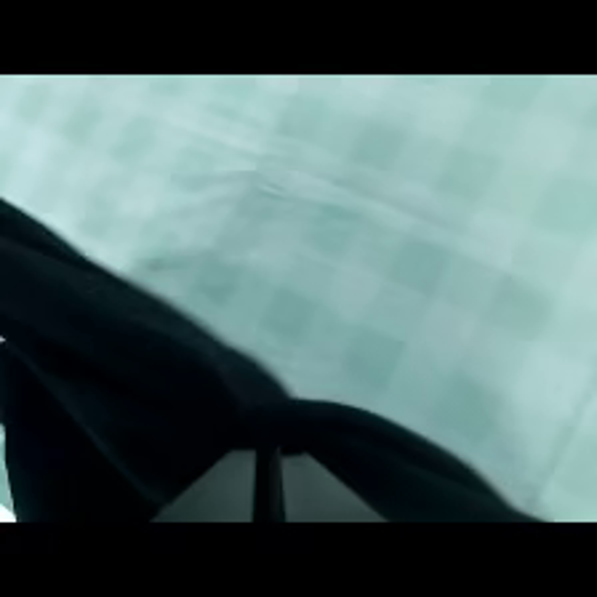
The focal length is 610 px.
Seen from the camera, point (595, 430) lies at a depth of 0.391 m.
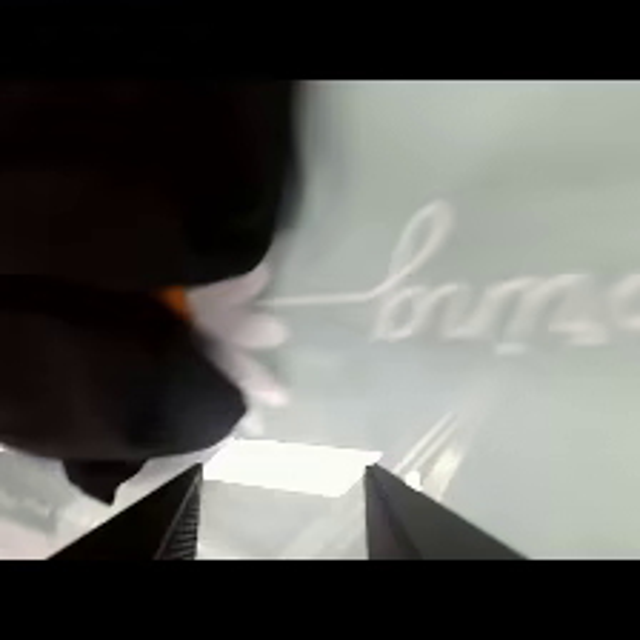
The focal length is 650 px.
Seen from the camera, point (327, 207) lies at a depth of 0.195 m.
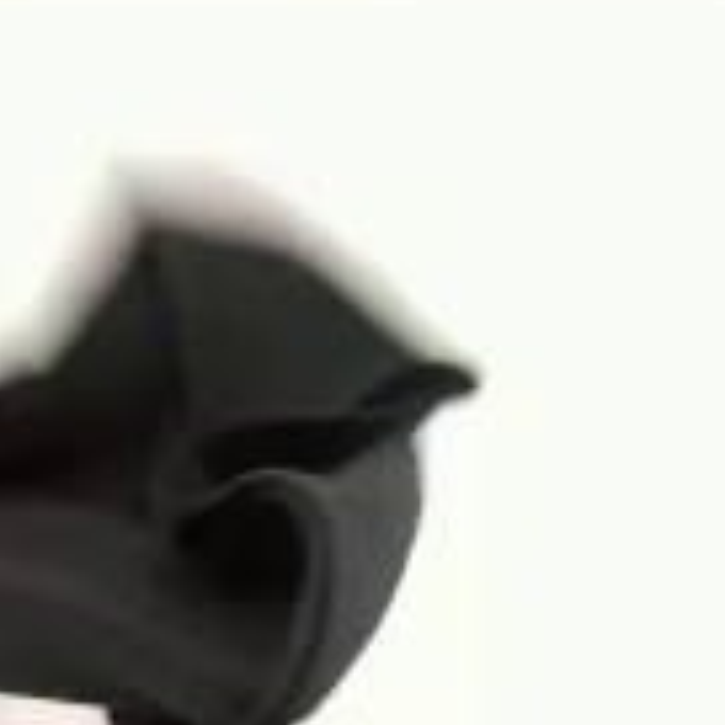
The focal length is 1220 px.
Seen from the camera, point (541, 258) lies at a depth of 0.471 m.
